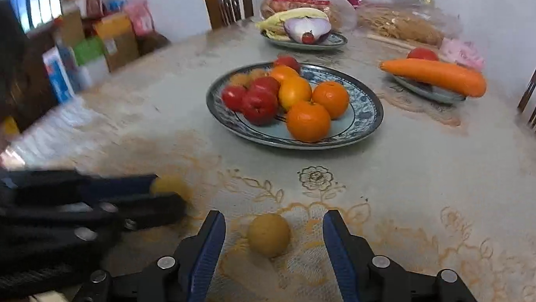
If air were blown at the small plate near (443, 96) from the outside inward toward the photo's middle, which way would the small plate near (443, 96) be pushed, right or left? left
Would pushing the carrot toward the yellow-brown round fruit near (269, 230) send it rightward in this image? no
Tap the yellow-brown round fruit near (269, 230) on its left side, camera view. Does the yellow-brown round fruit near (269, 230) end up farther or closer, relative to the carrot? closer
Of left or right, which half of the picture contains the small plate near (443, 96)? right
